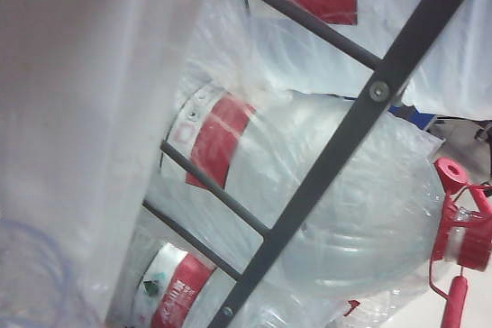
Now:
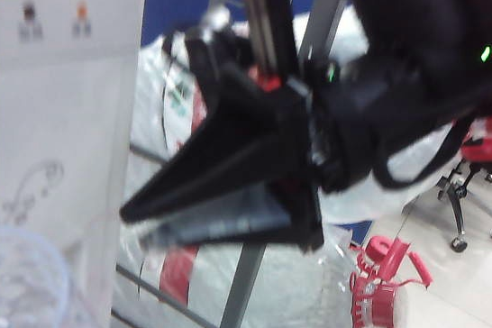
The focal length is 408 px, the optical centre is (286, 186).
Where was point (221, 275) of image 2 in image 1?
[275, 163]
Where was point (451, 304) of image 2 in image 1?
hidden
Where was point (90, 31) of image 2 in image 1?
out of view
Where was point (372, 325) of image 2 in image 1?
[453, 259]
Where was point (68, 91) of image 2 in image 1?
out of view
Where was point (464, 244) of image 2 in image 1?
out of view
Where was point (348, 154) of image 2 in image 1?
out of view
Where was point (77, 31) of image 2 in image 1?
out of view
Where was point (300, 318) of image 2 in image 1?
[371, 235]
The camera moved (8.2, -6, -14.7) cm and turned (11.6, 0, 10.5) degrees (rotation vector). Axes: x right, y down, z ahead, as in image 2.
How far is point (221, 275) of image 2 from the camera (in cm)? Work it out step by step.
Same point in image 1: (275, 163)
Lens distortion: small
With the camera's turn undone = (275, 163) rotated by (-11.6, 0, -10.5) degrees = (278, 248)
Parallax in x = 278 - 221 = 57 px
Pixels from centre = 278 - 286 = -8 px
Depth = (focal length * move right - pixels from centre * move ahead) / parallax = (408 * 8.2 - (-8) * (-14.7)) / 57 = (3345.6 - 117.6) / 57 = 3228 / 57 = 56.6 cm
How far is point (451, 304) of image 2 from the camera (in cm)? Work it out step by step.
Same point in image 1: hidden, so can't triangulate
Estimated depth ~ 153.9 cm
